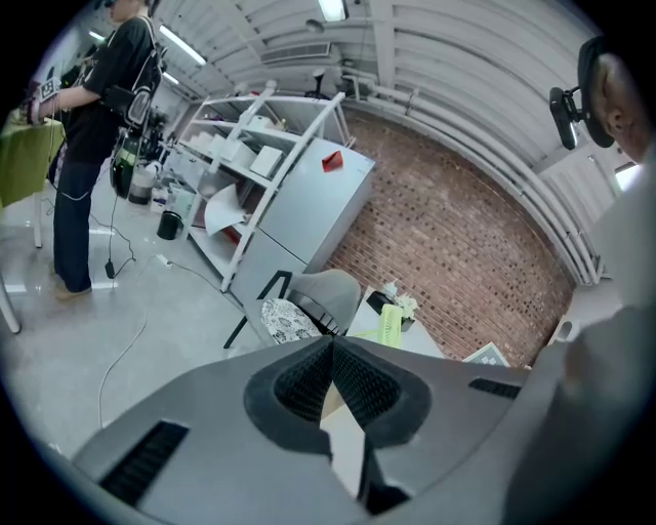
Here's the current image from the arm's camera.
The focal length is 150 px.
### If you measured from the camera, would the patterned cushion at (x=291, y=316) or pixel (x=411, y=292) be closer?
The patterned cushion at (x=291, y=316).

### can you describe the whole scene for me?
it's a wide fisheye view of a workshop-like room with a pale shiny floor, a white ceiling and exposed pipes. a person in dark clothes stands by a green-covered table on the left, and part of another person wearing head gear shows at the right edge. in between are white shelves full of stuff, a grey cabinet and a chair, with the gripper's dark jaws in the foreground.

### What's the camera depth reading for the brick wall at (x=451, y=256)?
1.3 m.

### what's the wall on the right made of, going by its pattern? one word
brick

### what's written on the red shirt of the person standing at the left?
the person standing at the left is wearing a black shirt, not a red one.

